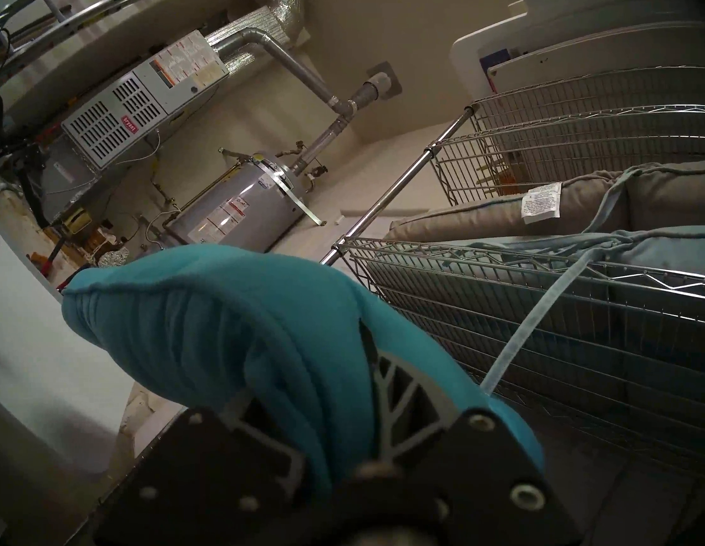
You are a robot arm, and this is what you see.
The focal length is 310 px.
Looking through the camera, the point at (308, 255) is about 207 cm away.
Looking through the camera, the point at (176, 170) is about 229 cm away.
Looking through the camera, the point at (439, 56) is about 205 cm away.
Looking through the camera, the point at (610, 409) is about 45 cm away.
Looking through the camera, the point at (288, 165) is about 263 cm away.
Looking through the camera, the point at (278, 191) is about 227 cm away.
